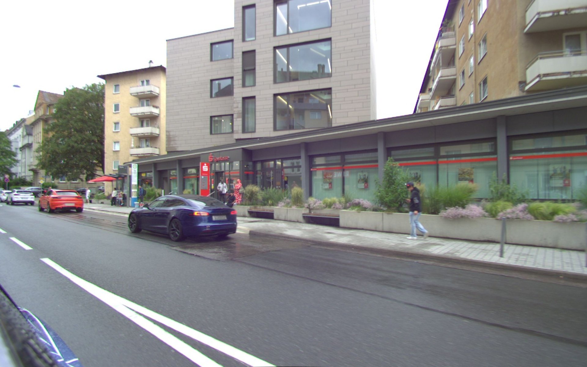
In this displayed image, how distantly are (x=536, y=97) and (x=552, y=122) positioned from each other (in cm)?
131

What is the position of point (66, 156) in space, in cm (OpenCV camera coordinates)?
(-3382, -381, 4638)

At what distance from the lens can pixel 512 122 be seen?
1224 cm

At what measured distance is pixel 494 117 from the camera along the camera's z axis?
496 inches

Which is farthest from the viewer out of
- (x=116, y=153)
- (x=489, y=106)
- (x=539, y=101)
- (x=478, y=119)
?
(x=116, y=153)

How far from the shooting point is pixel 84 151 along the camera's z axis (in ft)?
147

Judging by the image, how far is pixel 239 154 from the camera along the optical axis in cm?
2180

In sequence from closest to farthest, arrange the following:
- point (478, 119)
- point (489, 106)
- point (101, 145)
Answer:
point (489, 106), point (478, 119), point (101, 145)

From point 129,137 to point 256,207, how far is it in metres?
34.9

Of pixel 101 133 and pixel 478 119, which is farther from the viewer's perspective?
pixel 101 133

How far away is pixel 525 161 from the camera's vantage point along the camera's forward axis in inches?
488

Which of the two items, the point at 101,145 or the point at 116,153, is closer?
the point at 116,153

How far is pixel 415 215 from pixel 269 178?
16211 millimetres

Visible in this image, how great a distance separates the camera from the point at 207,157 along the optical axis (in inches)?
960

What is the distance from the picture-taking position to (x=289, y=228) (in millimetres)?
12622

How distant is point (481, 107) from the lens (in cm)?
1210

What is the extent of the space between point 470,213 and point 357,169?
8300 millimetres

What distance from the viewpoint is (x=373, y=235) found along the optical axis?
1044 cm

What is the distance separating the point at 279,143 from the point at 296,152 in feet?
4.00

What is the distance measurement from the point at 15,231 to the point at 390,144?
1631 cm

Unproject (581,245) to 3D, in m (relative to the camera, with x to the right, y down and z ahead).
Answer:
(7.54, 1.57, 7.87)

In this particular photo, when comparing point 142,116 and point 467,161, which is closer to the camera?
point 467,161

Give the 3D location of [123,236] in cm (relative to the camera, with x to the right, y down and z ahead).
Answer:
(-561, 178, 1033)
